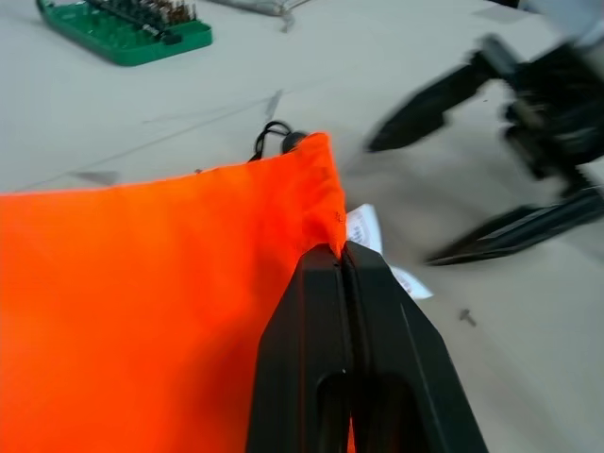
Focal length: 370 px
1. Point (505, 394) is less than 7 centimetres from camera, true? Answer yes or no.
No.
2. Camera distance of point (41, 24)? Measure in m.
Point (41, 24) sits about 0.366 metres away.
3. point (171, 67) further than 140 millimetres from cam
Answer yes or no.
Yes.
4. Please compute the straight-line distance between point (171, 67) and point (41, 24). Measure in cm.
My estimate is 16.5 centimetres.
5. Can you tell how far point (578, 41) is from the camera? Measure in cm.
That's 17.2 centimetres.
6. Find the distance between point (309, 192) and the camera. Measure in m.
It's 0.119 metres away.
